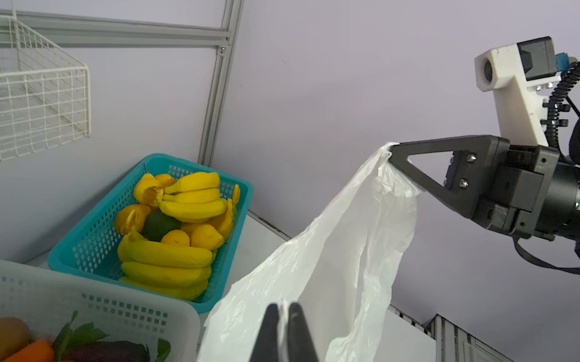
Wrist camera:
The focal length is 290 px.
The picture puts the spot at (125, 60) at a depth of 51.7cm.
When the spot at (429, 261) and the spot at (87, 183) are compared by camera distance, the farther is the spot at (429, 261).
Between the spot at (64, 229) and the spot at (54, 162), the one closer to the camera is the spot at (54, 162).
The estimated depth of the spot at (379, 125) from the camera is 63.7cm.
